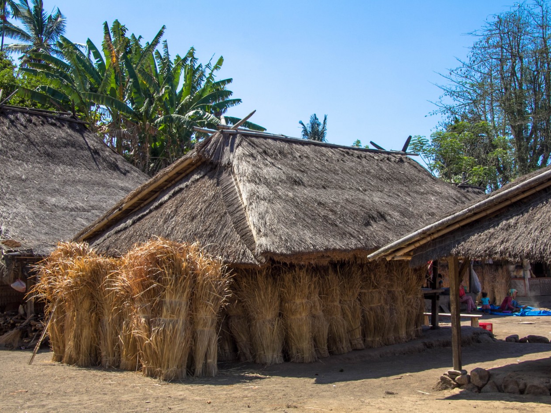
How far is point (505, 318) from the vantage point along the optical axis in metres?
15.2

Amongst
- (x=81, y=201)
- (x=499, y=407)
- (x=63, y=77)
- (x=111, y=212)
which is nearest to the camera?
(x=499, y=407)

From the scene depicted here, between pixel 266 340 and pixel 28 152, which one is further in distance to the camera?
pixel 28 152

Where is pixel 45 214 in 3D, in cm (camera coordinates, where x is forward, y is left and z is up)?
(1156, 471, -17)

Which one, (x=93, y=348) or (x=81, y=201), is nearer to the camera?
(x=93, y=348)

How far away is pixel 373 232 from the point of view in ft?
29.5

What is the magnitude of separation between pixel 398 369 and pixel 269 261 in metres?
2.36

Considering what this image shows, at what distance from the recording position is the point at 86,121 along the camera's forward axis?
20.8m

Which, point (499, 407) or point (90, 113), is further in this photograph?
point (90, 113)

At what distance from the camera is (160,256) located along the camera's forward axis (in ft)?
22.2

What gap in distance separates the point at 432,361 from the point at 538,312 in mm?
9121

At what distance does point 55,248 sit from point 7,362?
6.81 ft

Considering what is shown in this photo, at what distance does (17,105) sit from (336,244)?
17.3 m

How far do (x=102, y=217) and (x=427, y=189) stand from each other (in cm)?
687

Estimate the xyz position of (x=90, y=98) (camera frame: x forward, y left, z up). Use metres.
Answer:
(17.04, 5.60, 3.26)

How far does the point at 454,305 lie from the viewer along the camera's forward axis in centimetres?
660

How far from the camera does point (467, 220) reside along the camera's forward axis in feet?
20.4

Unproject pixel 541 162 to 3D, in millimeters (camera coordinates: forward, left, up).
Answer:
(20607, -9766, 1606)

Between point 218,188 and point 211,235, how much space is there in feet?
3.39

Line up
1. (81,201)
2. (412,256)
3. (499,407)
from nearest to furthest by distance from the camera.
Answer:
(499,407), (412,256), (81,201)

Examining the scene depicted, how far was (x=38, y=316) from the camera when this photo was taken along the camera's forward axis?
10687mm

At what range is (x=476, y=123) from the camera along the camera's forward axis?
22288 mm

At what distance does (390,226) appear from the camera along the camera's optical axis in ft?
31.3
